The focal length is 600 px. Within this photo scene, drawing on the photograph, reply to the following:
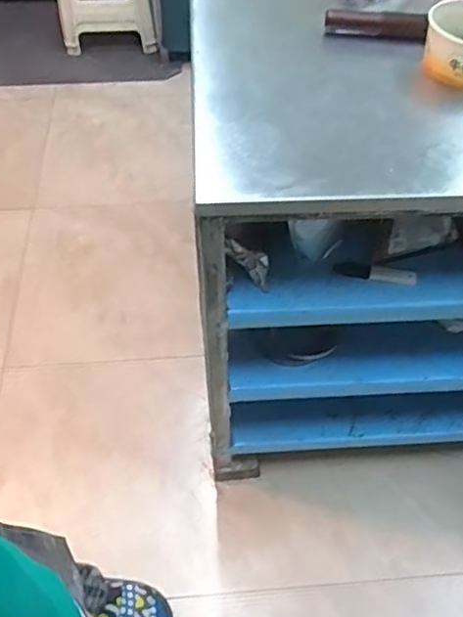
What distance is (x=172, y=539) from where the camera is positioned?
1.316m

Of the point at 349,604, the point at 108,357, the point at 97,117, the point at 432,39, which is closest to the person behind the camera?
the point at 432,39

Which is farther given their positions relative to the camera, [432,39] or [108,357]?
[108,357]

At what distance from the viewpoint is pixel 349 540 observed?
4.517 ft

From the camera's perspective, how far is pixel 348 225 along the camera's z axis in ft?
3.121

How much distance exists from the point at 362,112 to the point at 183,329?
96.8cm

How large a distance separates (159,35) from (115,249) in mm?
1044

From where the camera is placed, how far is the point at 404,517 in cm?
137.3

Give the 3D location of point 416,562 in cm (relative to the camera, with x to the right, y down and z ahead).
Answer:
(42.3, 58.3, 133.2)

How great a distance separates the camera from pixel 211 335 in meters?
0.946

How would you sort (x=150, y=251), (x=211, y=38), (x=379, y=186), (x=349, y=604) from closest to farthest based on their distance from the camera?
1. (x=379, y=186)
2. (x=211, y=38)
3. (x=349, y=604)
4. (x=150, y=251)

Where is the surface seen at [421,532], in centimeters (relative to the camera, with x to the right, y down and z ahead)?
(44.1, 52.1, 135.5)

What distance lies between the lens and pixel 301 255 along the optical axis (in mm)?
960

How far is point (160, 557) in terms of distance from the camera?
1.287m

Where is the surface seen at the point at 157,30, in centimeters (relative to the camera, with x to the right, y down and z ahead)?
(-29.5, -110.6, 246.1)

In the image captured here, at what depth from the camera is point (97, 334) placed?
1.699 metres

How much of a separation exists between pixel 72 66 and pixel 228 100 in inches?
74.17

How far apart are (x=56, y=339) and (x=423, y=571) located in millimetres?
1110

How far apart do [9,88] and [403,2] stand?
1.854 m

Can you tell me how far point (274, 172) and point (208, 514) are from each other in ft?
2.904

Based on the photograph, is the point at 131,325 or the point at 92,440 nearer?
the point at 92,440

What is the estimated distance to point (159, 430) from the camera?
149.7 centimetres

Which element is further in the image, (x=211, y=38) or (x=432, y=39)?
(x=211, y=38)
